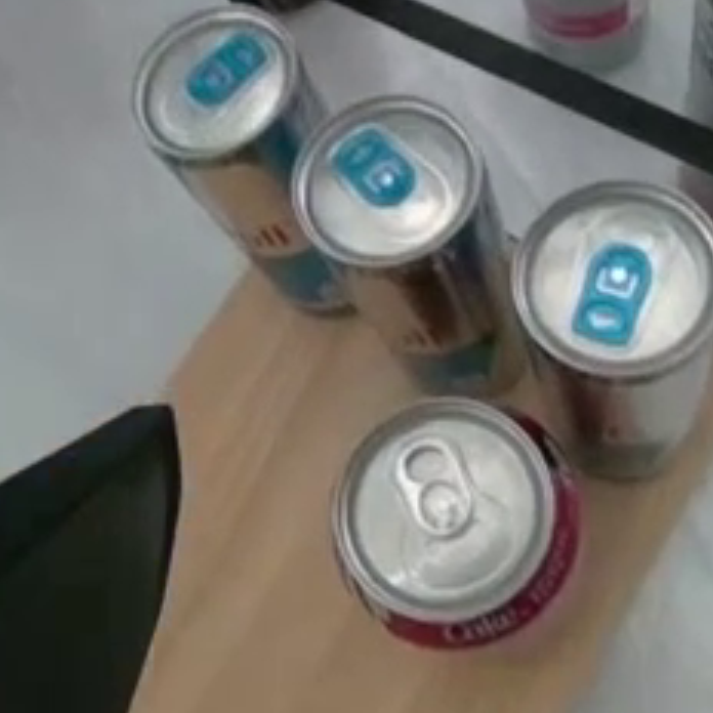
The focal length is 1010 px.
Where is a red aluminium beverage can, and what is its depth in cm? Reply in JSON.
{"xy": [456, 514], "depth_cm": 24.2}
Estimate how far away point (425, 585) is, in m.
0.237
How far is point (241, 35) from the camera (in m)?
0.296
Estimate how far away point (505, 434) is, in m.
0.247
